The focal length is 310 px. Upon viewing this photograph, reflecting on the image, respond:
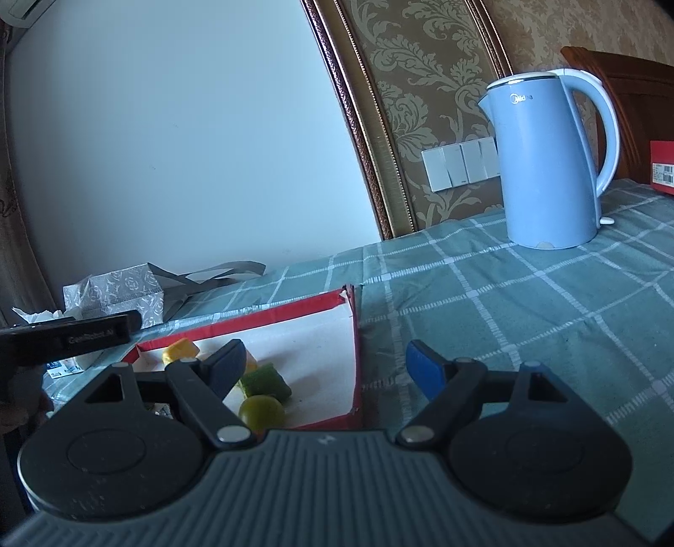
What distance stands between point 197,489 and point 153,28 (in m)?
1.008

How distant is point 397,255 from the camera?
1.612 ft

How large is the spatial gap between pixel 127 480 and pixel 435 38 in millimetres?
753

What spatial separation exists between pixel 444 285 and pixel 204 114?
67.6cm

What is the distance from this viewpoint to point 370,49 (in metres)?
0.529

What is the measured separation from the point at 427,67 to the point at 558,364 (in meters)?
0.605

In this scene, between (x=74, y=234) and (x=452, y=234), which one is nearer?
(x=452, y=234)

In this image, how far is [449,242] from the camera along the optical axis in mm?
469

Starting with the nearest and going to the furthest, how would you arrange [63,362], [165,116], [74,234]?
[63,362], [165,116], [74,234]

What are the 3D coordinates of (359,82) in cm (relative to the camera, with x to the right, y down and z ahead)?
(6.8, -37.0, 54.8)

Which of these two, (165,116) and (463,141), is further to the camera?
(165,116)

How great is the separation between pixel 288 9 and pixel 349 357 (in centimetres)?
75.6

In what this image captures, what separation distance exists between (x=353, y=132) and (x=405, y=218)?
20.4 cm

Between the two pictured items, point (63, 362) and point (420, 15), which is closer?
point (63, 362)

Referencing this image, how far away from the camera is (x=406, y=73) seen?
21.23 inches

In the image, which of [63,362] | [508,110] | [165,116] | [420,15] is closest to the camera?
[508,110]

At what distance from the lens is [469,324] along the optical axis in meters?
0.263

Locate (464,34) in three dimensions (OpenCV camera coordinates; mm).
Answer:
(303, -509, 493)

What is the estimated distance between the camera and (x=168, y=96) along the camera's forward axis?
660 millimetres

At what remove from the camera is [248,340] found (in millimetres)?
354

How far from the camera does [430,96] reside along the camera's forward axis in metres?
0.550

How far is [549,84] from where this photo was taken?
26.1cm

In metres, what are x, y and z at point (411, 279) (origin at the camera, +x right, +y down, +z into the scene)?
(0.110, 0.015, 0.387)
